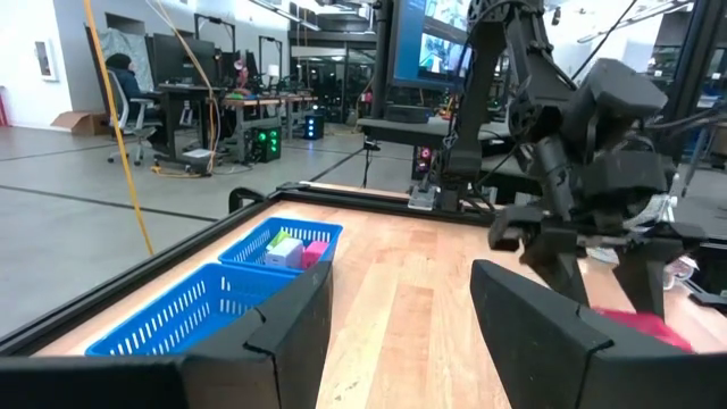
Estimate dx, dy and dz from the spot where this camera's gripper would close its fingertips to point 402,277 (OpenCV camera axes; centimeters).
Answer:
(4.2, 8.1, 42.2)

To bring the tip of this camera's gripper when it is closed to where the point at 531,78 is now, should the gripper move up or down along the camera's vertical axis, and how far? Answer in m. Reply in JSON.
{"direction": "up", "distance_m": 0.164}

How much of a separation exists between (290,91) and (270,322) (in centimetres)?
504.5

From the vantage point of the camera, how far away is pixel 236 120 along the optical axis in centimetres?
364.8

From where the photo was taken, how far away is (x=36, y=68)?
416.7 cm

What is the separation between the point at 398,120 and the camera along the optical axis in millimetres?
1011

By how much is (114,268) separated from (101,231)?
55.0 cm

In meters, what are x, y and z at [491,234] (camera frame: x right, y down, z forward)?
(0.127, 0.027, 0.374)

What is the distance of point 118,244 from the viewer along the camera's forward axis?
2054 millimetres

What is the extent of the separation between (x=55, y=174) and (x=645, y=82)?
4045 millimetres

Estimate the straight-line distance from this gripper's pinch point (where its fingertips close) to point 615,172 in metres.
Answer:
0.281

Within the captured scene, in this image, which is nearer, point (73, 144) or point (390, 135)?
point (390, 135)

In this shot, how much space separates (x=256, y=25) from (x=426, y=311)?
5.103 meters

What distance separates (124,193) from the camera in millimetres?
2799

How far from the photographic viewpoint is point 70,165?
3412 millimetres

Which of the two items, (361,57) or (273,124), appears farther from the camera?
(361,57)

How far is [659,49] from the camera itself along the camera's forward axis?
137.38 inches

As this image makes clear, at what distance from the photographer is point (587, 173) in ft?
1.060

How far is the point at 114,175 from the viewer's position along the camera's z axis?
127.19 inches

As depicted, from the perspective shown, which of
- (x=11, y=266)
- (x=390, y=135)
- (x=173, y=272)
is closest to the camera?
(x=173, y=272)

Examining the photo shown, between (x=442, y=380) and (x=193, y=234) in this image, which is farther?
(x=193, y=234)

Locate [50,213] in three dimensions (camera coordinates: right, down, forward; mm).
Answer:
(-2088, 31, 2401)

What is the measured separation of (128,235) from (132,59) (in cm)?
264.3

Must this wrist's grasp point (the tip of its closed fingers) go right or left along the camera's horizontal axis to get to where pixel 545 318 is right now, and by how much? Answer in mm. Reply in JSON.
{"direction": "right", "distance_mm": 24}

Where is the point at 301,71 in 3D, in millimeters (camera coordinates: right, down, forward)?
(-890, -1878, 5018)

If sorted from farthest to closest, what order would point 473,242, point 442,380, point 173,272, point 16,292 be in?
1. point 16,292
2. point 473,242
3. point 173,272
4. point 442,380

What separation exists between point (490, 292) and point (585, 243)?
299mm
